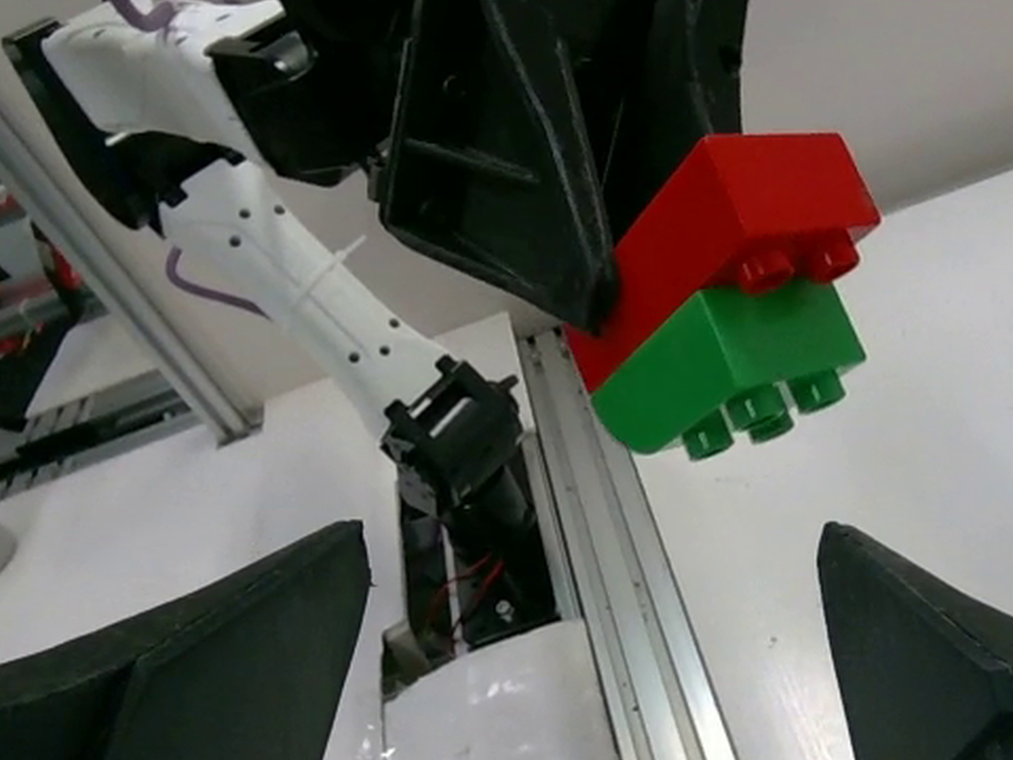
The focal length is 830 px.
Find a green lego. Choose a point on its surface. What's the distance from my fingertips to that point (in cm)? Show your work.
Where the fingertips would meet: pixel (589, 541), depth ~ 14.9 cm
Green lego: pixel (710, 376), depth ~ 14.4 cm
Ahead = object depth - fingertip depth = 14.4 - 14.9 = -0.5 cm
Right of the fingertips ~ 2.1 cm
Down from the fingertips ~ -2.9 cm
Total distance = sqrt(ahead**2 + right**2 + down**2) = sqrt((-0.5)**2 + 2.1**2 + (-2.9)**2) = 3.6 cm
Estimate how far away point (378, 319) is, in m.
0.532
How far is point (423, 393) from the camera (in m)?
0.531
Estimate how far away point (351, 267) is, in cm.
79.9
